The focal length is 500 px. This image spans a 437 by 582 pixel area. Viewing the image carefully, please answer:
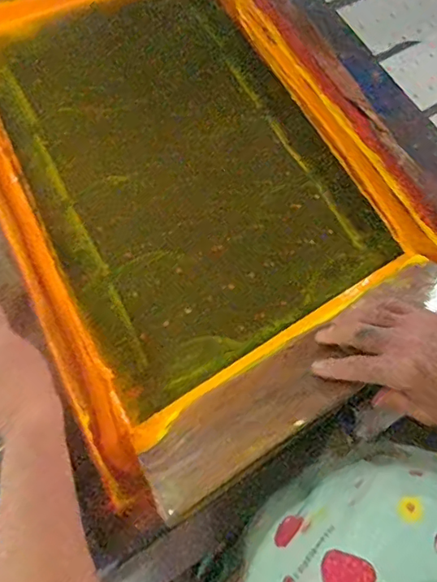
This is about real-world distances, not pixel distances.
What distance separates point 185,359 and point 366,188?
0.323 meters

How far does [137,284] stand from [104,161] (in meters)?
0.180

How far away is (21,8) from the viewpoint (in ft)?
2.238

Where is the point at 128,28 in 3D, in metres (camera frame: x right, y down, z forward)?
(-0.133, -0.388, 0.686)

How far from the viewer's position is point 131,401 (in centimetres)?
56.0

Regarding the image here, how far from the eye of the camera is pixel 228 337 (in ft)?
1.912

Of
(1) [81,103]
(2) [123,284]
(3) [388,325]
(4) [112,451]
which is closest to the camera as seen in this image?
(3) [388,325]

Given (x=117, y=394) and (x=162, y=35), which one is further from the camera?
(x=162, y=35)

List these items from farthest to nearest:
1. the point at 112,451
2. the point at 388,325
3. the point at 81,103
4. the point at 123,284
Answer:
the point at 81,103 > the point at 123,284 > the point at 112,451 > the point at 388,325

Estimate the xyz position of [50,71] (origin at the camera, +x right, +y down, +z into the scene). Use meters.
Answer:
(-0.239, -0.312, 0.668)

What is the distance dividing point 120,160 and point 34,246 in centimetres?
15.9

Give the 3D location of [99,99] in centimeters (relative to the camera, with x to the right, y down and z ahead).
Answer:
(-16.8, -27.0, 66.7)

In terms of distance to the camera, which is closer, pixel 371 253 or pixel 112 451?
pixel 112 451

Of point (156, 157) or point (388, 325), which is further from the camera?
point (156, 157)

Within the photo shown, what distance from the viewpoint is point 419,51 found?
0.724 metres

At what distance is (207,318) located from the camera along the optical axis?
1.924ft

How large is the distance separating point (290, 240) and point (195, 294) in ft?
0.456

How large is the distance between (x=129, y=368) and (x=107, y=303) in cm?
7.8

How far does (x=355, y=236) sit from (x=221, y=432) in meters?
0.290

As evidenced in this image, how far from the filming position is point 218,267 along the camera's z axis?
610mm

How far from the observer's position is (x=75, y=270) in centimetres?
59.1

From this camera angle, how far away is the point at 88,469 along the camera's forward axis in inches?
20.31

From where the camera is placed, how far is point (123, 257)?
0.602 metres
